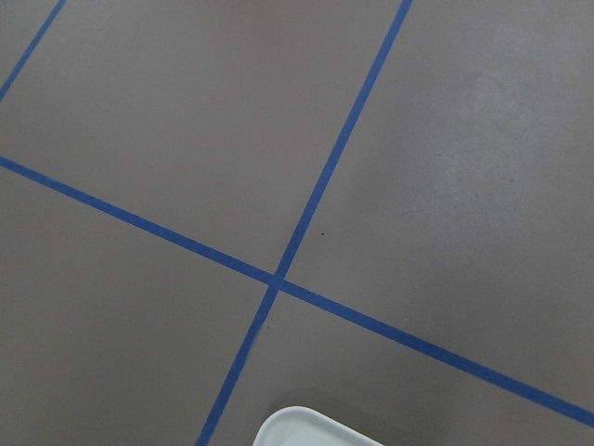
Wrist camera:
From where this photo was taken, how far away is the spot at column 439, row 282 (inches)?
14.3 in

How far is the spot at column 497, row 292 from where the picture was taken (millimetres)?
355 mm

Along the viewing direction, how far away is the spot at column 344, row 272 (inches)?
14.9 in

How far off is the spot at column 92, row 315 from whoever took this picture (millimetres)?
400 mm

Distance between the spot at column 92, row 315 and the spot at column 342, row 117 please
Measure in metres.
0.304 m

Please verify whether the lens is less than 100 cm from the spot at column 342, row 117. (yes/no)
yes

